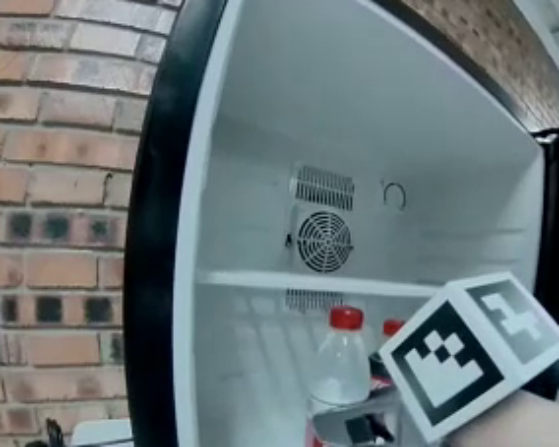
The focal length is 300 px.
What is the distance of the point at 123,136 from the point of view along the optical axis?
478 mm

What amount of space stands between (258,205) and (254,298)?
11.1cm

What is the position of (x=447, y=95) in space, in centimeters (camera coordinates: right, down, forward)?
(15.0, -13.1, 25.5)

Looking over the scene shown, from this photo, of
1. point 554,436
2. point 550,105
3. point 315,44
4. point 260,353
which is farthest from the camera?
point 550,105

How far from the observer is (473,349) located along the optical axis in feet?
0.37

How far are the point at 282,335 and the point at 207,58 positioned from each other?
316 mm

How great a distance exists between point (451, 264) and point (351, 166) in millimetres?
206

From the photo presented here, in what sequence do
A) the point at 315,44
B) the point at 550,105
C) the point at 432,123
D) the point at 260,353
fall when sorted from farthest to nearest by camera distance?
the point at 550,105, the point at 260,353, the point at 432,123, the point at 315,44

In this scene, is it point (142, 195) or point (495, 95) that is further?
point (495, 95)

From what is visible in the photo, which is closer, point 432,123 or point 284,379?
point 432,123

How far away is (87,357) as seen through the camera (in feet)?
1.39

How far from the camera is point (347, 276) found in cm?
39.9

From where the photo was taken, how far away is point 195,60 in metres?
0.14

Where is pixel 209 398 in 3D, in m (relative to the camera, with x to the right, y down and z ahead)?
(-0.093, 0.202, 0.319)

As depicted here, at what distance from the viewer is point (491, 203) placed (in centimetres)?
34.0

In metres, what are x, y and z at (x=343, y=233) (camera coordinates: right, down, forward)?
(0.085, 0.012, 0.399)

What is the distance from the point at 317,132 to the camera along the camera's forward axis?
0.38 m

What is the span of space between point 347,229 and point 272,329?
16.8 centimetres

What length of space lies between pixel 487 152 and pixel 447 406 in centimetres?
33.3

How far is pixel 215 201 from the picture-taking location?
0.35 meters

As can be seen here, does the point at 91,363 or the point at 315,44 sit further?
the point at 91,363

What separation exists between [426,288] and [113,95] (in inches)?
20.98

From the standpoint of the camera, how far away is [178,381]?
0.13 meters
